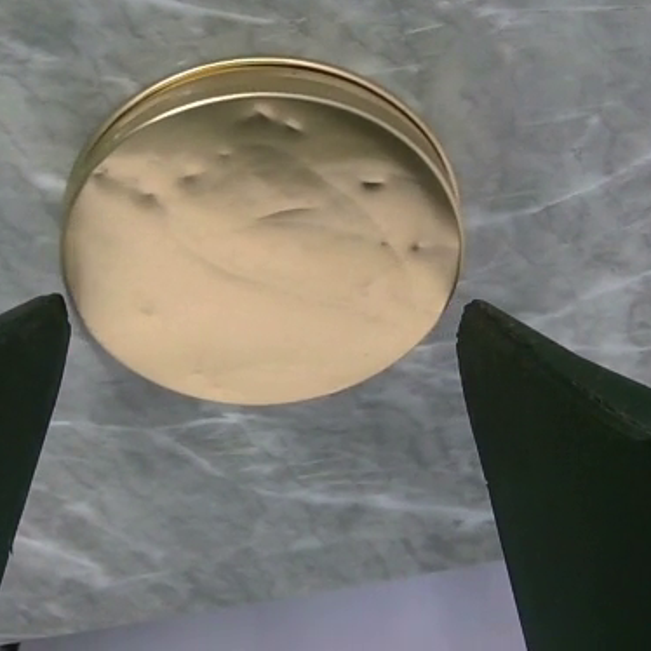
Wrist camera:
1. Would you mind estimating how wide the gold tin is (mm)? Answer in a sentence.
The width of the gold tin is 78 mm.
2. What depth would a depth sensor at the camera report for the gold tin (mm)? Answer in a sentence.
The distance between the lens and the gold tin is 131 mm.
